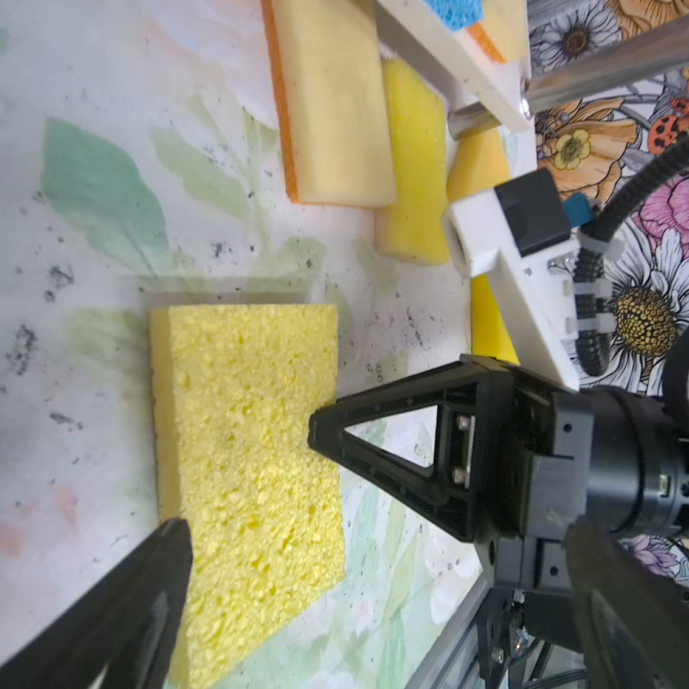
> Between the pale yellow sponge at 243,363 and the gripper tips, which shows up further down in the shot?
the gripper tips
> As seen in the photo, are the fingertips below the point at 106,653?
no
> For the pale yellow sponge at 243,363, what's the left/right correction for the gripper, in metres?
0.050 metres left
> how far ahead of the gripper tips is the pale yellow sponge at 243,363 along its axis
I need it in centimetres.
~6.8 centimetres
